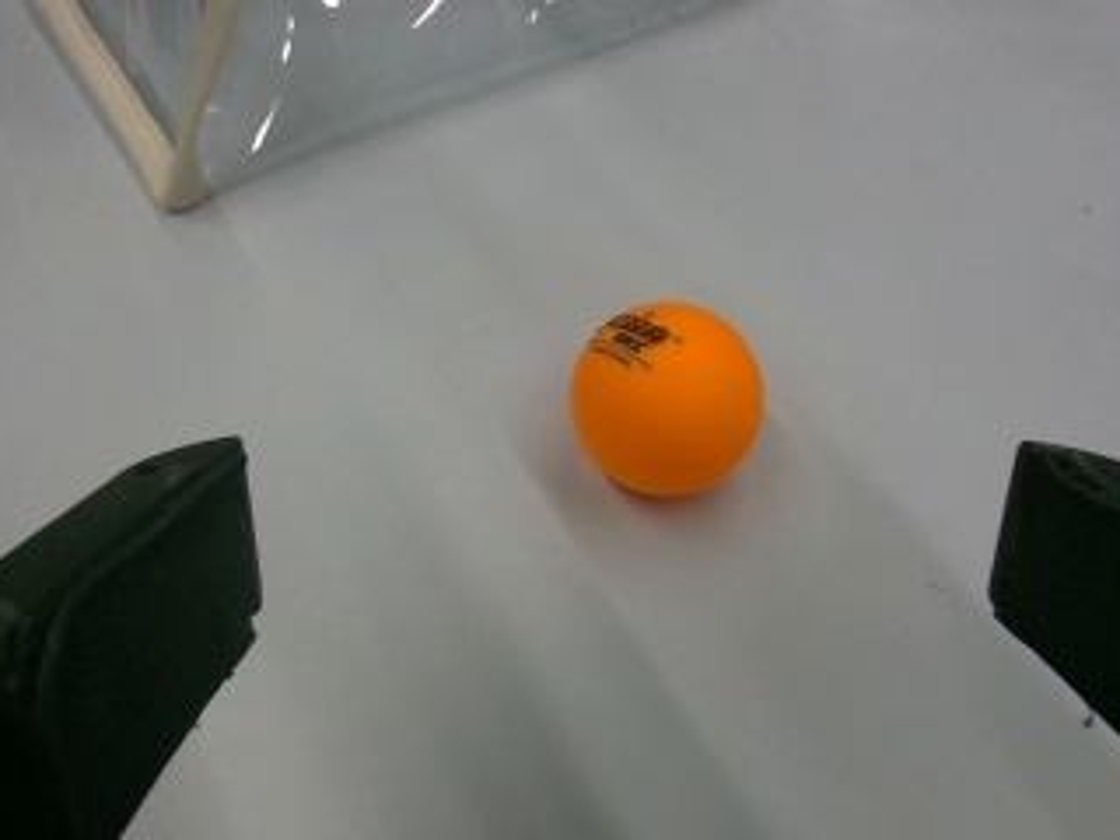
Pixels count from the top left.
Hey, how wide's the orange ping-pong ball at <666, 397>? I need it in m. roughly 0.037 metres
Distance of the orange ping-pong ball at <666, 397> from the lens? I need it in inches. The depth is 5.5 inches.
